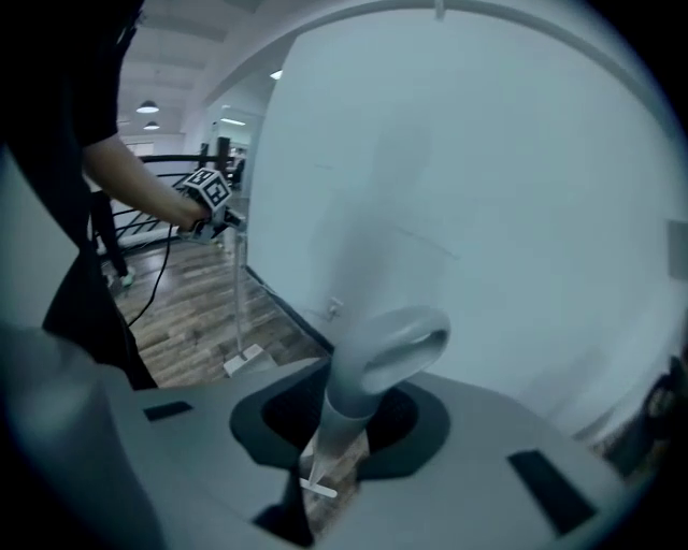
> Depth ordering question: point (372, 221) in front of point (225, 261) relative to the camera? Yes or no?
Yes.
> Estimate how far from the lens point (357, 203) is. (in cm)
64.9cm.
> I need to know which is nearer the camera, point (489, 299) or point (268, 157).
Point (489, 299).
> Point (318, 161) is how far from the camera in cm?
69.0cm.
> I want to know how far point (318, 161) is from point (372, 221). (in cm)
41.9cm.
